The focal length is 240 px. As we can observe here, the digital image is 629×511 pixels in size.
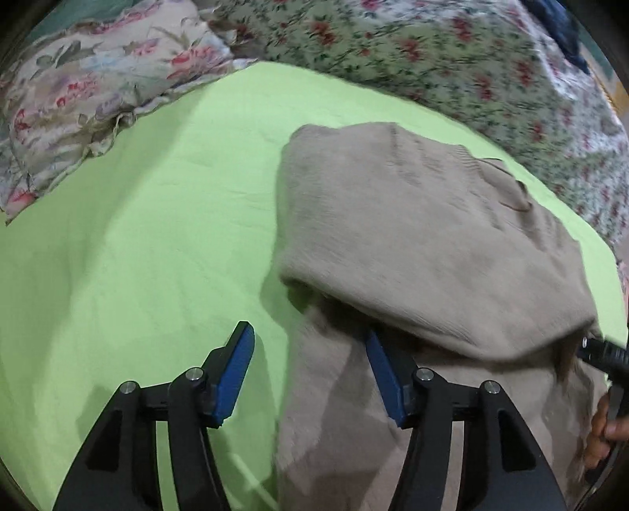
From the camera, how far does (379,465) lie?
8.7 centimetres

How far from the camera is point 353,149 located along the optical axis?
18.8 centimetres

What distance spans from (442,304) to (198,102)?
1.059ft

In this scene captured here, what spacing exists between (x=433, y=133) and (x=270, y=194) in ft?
0.841

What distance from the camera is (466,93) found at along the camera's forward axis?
0.271 m

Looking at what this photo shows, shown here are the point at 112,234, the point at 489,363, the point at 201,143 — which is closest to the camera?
the point at 489,363

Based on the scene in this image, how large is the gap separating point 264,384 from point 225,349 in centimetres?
3.6

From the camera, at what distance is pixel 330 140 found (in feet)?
0.632

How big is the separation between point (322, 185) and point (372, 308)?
3.55 inches

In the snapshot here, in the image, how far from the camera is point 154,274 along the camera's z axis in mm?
134

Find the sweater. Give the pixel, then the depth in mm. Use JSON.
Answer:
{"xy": [432, 244], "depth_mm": 141}

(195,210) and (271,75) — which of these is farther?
(271,75)

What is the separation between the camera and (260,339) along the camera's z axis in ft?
0.416

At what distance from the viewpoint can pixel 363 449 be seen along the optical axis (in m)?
0.093

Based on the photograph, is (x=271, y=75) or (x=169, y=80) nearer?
(x=169, y=80)

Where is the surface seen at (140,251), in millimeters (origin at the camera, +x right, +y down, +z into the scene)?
(-117, -9, 139)

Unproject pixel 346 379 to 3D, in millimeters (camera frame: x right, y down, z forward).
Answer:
(18, 57, 111)

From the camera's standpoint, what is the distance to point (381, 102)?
283mm
